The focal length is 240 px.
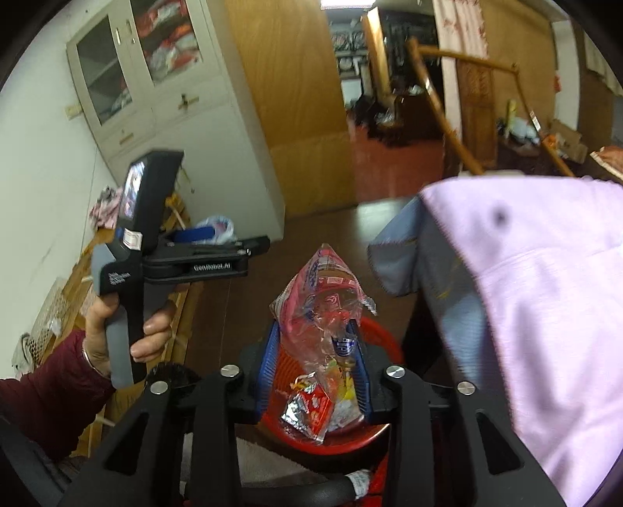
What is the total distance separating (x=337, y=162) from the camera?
1474mm

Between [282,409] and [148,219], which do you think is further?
[282,409]

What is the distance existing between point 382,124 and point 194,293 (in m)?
2.934

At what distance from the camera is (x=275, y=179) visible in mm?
1459

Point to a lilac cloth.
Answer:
[545, 312]

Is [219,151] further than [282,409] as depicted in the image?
Yes

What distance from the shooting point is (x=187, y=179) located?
3.485 ft

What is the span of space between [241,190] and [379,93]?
3030 mm

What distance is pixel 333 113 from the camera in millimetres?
1241

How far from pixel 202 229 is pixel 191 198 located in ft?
3.488

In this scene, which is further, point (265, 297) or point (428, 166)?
point (428, 166)

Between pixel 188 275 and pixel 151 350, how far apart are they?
9.4cm

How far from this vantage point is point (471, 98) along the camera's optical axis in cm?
56.2

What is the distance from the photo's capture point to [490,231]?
0.155 m

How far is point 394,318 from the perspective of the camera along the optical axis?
3.127ft

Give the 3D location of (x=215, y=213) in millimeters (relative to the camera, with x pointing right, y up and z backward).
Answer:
(-546, 296, -1243)

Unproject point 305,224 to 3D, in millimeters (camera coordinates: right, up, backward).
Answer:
(-50, 275, -1555)

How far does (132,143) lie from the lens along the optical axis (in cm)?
83.1
